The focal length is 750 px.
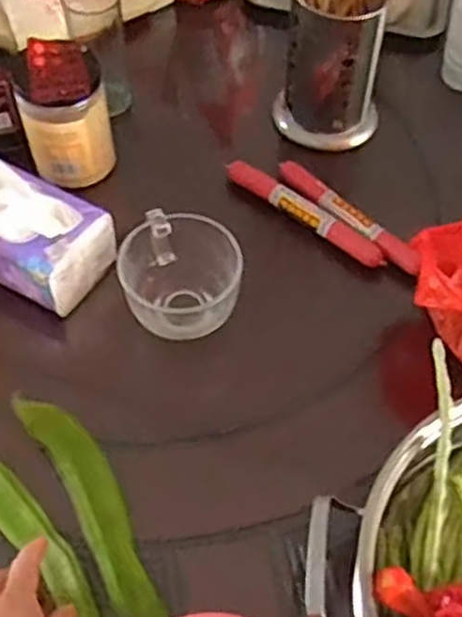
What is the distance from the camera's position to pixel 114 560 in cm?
57.8

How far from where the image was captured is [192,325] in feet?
2.228

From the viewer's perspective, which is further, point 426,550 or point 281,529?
point 281,529

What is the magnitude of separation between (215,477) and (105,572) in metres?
0.159

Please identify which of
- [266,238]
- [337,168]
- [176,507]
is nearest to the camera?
[176,507]

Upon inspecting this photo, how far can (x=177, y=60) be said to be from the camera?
103.5cm

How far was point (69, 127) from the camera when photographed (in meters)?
0.740

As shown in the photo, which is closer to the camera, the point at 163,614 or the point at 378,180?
the point at 163,614

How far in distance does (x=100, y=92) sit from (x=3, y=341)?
25.5 cm

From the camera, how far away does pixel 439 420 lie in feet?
1.820

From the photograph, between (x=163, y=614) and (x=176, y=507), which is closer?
(x=163, y=614)

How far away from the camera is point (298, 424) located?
715 mm

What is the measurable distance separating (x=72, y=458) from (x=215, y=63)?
63.4 centimetres

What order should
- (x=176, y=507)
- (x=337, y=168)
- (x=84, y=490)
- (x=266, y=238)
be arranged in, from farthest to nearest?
(x=337, y=168)
(x=266, y=238)
(x=176, y=507)
(x=84, y=490)

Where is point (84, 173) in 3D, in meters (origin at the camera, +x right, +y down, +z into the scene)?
(-0.149, -0.137, 0.783)

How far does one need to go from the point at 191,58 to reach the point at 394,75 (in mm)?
277

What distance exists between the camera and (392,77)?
982 mm

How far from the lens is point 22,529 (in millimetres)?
590

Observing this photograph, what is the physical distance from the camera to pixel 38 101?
0.706 meters

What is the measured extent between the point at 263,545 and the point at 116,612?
125 millimetres

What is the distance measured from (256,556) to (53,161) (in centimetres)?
43.2

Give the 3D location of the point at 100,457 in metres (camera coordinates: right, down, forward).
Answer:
(-0.105, 0.121, 0.620)

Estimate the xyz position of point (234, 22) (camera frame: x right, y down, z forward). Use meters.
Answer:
(0.005, -0.381, 1.012)
